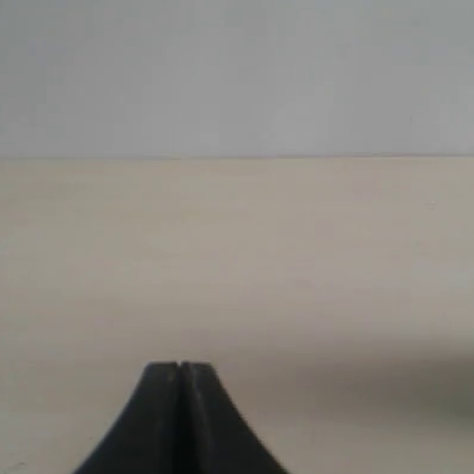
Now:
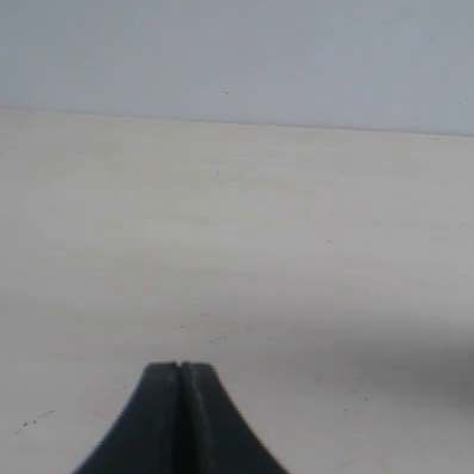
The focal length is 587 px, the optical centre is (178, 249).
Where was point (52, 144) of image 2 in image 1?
[12, 192]
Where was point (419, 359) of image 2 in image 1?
[380, 378]
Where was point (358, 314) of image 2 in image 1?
[320, 338]
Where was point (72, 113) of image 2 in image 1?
[31, 160]
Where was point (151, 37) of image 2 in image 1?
[103, 83]
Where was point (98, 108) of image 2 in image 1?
[57, 153]
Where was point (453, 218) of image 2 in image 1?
[405, 237]
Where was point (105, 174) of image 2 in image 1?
[67, 218]
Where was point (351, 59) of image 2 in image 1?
[297, 91]
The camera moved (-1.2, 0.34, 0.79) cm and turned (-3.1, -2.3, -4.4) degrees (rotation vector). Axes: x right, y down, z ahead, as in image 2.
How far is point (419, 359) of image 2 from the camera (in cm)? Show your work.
Match in image 1: (380, 378)
Lens distortion: small
With the camera's turn undone = (380, 378) rotated by (3.1, 2.3, 4.4) degrees = (395, 363)
Parallax in x = 395 - 419 = -24 px
Pixels from centre = 395 - 178 = 217 px
Depth = (focal length * move right - pixels from centre * move ahead) / parallax = (587 * (-1.2) - 217 * 0.79) / (-24) = (-704.4 - 171.43) / (-24) = -875.83 / (-24) = 36.5 cm
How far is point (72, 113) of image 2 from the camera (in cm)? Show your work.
Match in image 1: (31, 160)
Lens distortion: small
With the camera's turn undone = (31, 160) rotated by (3.1, 2.3, 4.4) degrees = (63, 118)
Parallax in x = 63 - 72 = -9 px, too small to triangulate
Depth by eye ≈ 68.3 cm
